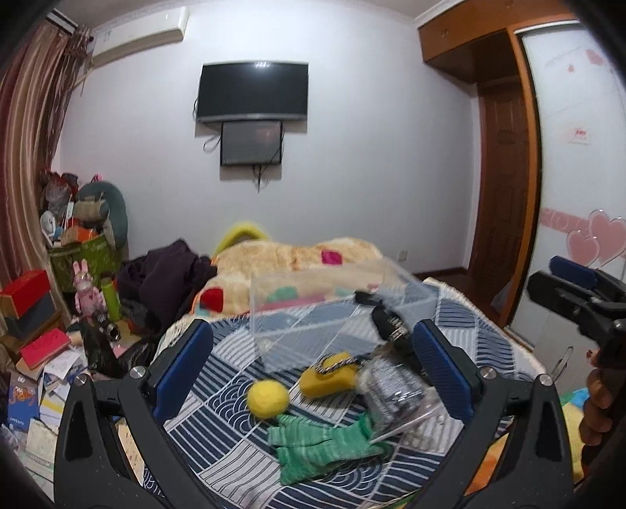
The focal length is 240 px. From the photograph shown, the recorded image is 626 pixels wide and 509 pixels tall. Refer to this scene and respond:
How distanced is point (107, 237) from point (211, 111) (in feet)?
3.478

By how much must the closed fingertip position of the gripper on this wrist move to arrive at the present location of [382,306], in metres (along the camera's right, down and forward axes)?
(0.076, 0.023, 0.123)

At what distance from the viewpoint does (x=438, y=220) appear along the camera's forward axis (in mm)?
1979

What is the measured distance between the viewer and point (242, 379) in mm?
273

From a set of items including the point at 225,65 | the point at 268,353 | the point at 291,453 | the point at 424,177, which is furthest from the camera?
the point at 424,177

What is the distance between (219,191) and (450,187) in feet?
6.413

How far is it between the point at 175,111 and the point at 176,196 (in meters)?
0.604

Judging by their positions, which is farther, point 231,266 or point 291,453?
point 231,266

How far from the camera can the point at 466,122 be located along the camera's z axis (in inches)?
69.50

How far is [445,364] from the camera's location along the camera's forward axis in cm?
7.7

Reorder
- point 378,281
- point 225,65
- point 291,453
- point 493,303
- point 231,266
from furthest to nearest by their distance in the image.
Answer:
point 493,303
point 225,65
point 231,266
point 378,281
point 291,453

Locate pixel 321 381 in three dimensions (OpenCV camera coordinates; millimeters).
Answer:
(8, 136, 232)

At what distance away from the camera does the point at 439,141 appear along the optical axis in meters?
1.752

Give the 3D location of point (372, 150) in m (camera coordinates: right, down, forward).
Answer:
(0.436, -0.771, 1.639)

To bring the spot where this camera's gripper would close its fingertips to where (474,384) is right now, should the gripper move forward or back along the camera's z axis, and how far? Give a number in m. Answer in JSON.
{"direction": "back", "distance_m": 0.071}

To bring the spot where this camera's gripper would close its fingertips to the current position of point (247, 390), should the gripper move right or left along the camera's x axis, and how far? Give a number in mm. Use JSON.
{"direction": "left", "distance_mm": 83}

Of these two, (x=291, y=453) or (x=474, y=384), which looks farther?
(x=291, y=453)

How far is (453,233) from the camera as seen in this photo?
208.1 centimetres

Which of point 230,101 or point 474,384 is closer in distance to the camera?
point 474,384

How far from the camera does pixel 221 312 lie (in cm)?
64.7

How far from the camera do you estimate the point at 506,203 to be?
1598 millimetres

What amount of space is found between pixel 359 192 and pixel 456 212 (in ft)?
3.576

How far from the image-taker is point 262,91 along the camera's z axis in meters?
1.266

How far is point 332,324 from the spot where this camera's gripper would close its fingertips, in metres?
0.153

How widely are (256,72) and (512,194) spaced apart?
221.7 centimetres

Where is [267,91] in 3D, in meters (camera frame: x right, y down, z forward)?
(-0.303, -1.046, 1.275)

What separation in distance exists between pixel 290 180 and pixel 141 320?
4.107 feet
